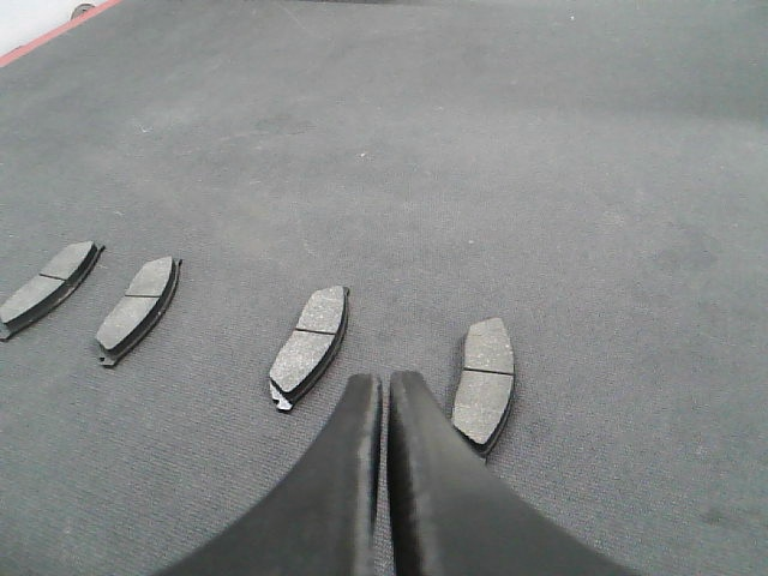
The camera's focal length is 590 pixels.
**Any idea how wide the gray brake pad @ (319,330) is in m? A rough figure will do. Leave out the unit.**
0.04

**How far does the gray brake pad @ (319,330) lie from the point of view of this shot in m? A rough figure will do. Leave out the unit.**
0.44

